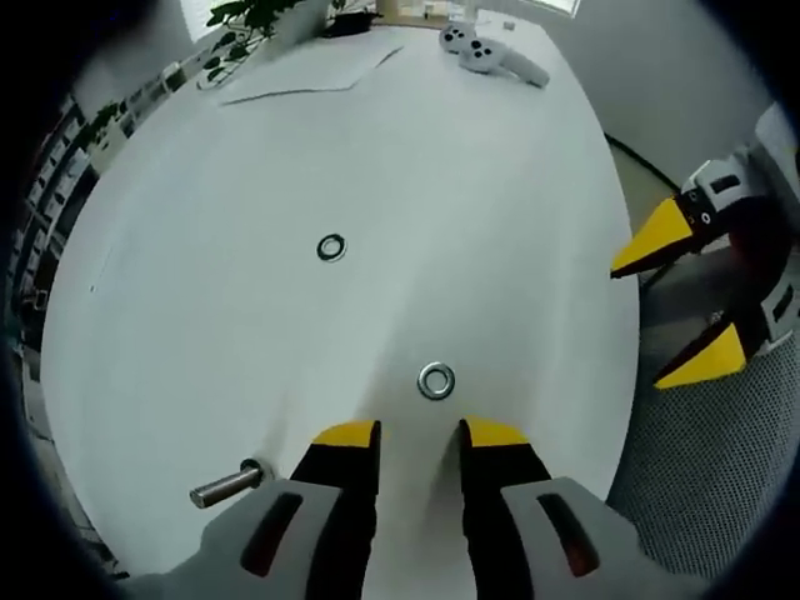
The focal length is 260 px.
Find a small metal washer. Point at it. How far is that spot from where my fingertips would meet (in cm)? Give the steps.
Where the fingertips would meet: pixel (408, 405), depth ~ 12.4 cm
Small metal washer: pixel (438, 368), depth ~ 13.7 cm
Ahead = object depth - fingertip depth = 13.7 - 12.4 = 1.3 cm
Right of the fingertips ~ 1.6 cm
Down from the fingertips ~ -1.7 cm
Straight-line distance = sqrt(ahead**2 + right**2 + down**2) = sqrt(1.3**2 + 1.6**2 + (-1.7)**2) = 2.7 cm
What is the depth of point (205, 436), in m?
0.116
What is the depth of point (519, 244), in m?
0.163
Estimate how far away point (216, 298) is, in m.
0.146
